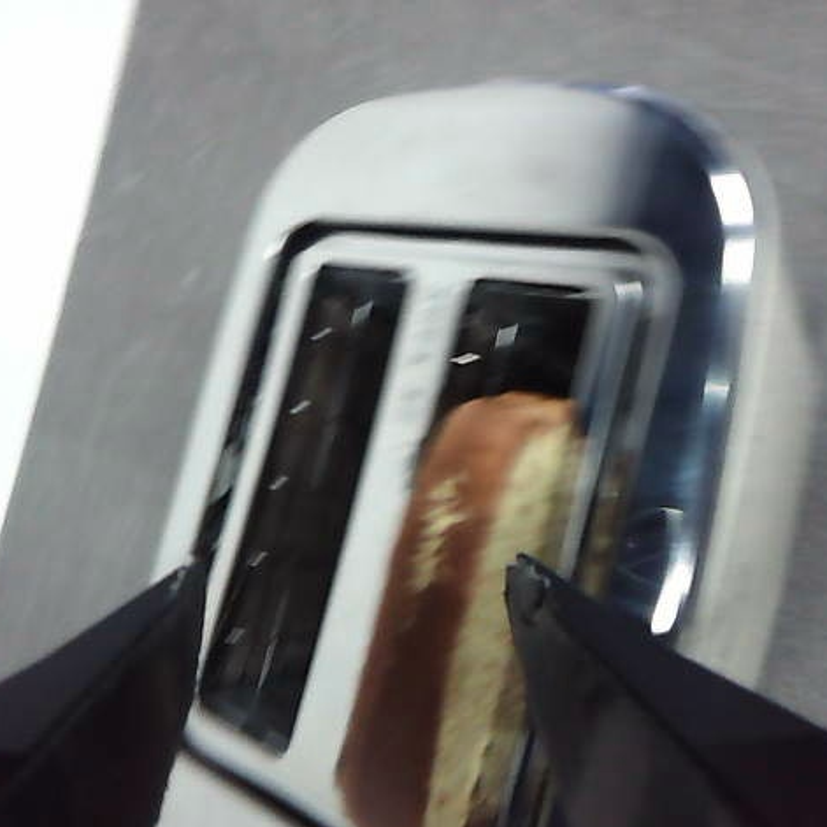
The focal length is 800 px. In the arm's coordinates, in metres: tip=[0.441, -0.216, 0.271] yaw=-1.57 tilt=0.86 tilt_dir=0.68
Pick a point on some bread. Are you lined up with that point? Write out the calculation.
Bread: at (478, 599)
Going straight down, the gripper lands at: (421, 589)
Gap right in the image ≈ 0.007 m
Gap up in the image ≈ -0.001 m
Image right, in the arm's axes = (cos(yaw), sin(yaw)) = (cos(-1.57), sin(-1.57)) = (0.001, -1.000)
Image up, in the arm's axes = (-sin(yaw), cos(yaw)) = (1.000, 0.001)
Move = gap right × image right + gap up × image up = 0.007 × (0.001, -1.000) + (-0.001) × (1.000, 0.001) = (-0.001, -0.007) m
New position = tip + move = (0.441, -0.216) + (-0.001, -0.007) = (0.440, -0.223) m
Distance to move = √((-0.001)² + (-0.007)²) = 0.007 m
Lined up (within 0.02 m)? 0.007 < 0.02, so yes
